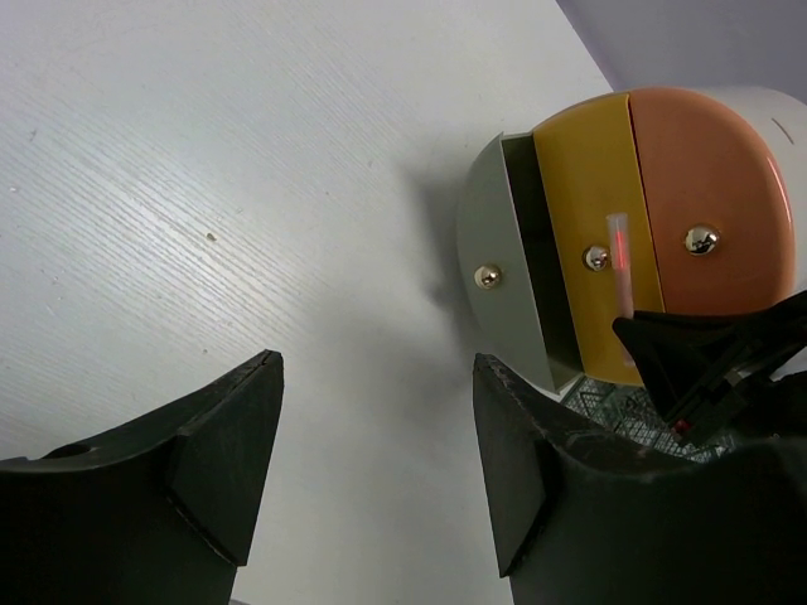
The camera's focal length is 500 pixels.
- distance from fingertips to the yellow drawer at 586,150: 11.9 in
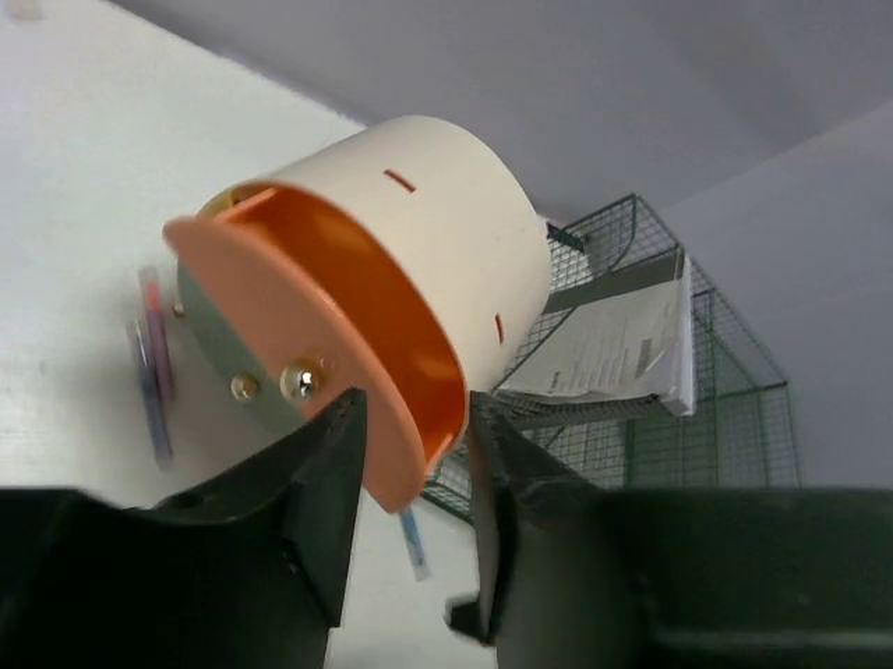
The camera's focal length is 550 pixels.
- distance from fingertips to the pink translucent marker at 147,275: 15.5 in
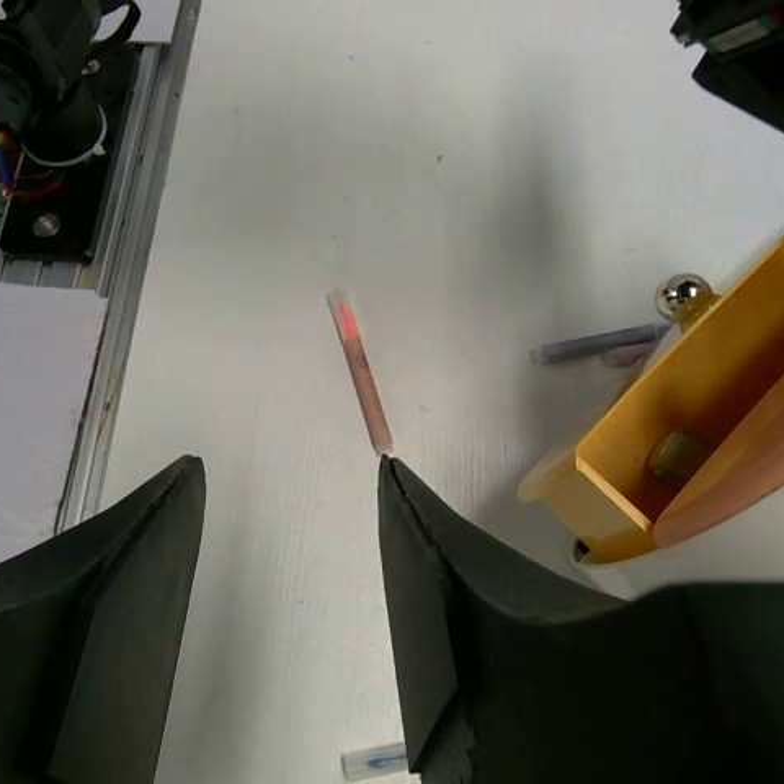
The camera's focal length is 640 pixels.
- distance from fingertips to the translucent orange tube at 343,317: 12.0 in
